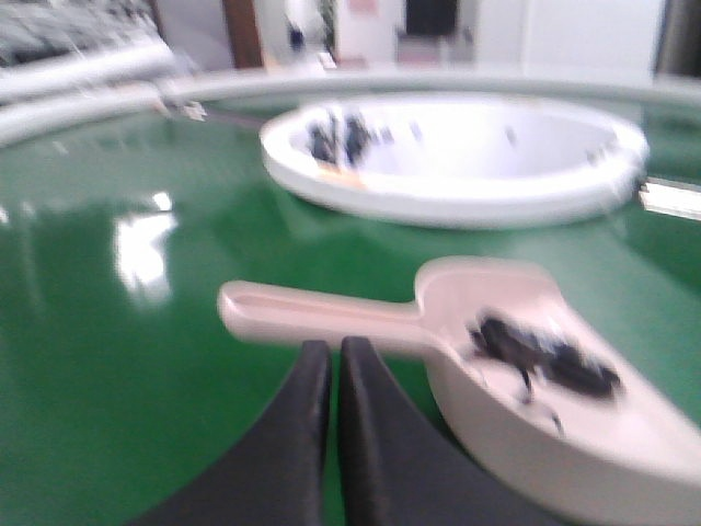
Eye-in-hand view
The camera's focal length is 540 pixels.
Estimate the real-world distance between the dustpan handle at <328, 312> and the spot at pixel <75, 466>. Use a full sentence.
A straight line from the dustpan handle at <328, 312> to the spot at pixel <75, 466> would be 169 mm long.
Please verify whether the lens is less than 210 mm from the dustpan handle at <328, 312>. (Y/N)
N.
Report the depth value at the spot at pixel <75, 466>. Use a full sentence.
As far as I can tell, the spot at pixel <75, 466> is 313 mm from the camera.
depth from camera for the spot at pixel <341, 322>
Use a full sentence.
The spot at pixel <341, 322> lies at roughly 314 mm from the camera.
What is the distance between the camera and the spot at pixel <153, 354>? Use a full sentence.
Seen from the camera, the spot at pixel <153, 354> lies at a depth of 410 mm.
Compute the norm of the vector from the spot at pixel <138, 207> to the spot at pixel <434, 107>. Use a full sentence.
The segment joining the spot at pixel <138, 207> and the spot at pixel <434, 107> has a length of 689 mm.
